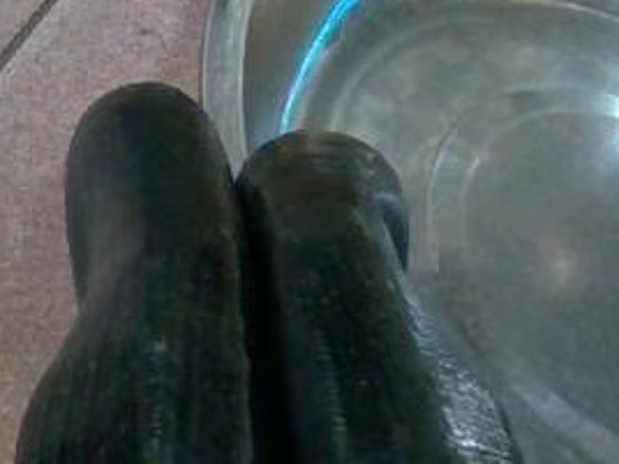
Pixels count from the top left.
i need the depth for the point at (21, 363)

131 millimetres.

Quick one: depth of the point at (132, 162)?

85 millimetres.

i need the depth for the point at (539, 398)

162 millimetres.

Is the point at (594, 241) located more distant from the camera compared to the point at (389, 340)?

Yep.

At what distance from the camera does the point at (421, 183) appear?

173 millimetres.

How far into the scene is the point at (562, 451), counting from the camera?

159 millimetres.

